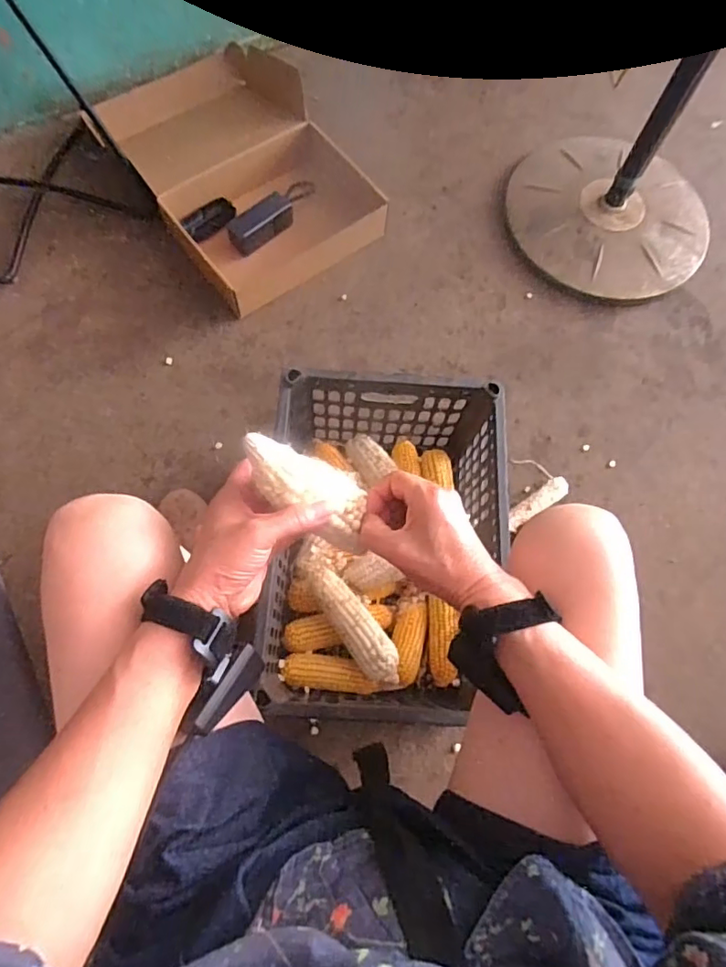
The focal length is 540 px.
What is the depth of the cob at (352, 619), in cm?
77.7
